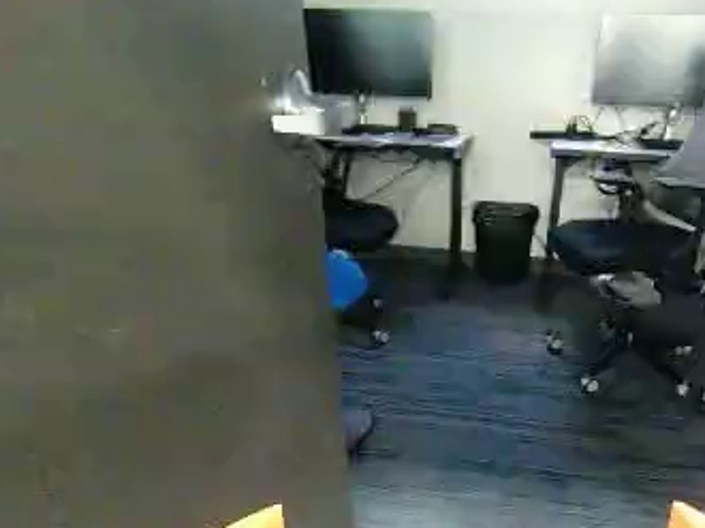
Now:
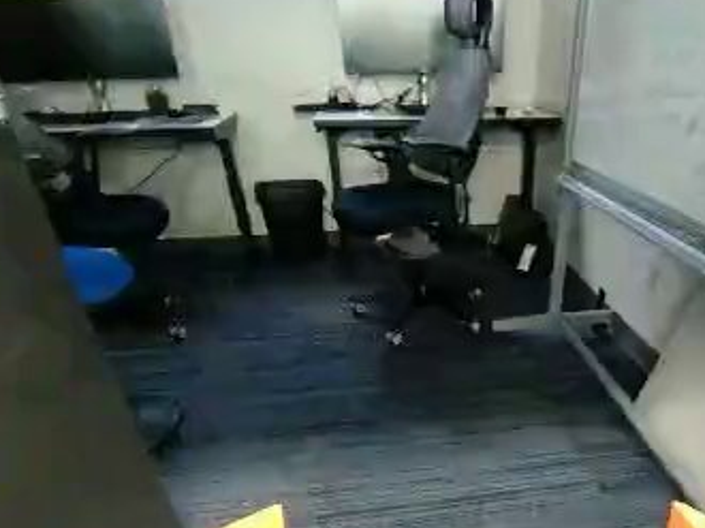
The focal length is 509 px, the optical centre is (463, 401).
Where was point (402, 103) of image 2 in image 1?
[644, 137]
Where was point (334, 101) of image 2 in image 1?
[572, 130]
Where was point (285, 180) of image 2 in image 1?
[504, 202]
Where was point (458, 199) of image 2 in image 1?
[700, 249]
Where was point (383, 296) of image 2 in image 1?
[581, 335]
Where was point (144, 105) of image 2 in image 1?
[395, 121]
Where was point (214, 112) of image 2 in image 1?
[455, 132]
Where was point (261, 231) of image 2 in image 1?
[469, 248]
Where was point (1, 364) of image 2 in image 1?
[260, 385]
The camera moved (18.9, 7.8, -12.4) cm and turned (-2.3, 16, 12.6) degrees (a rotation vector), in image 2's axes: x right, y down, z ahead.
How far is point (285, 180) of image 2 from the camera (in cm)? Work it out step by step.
Same point in image 1: (504, 202)
Lens distortion: small
Without the rotation = (504, 202) rotated by (2.3, -16, -12.6) degrees = (312, 184)
Shift in x = 312 - 285 = 27 px
Pixels from centre = 312 - 463 = -151 px
Depth = (focal length · move right - pixels from centre · move ahead) / shift = (509 · 18.9 - (-151) · (-12.4)) / 27 = (9620.1 - 1872.4) / 27 = 7747.7 / 27 = 287.0 cm
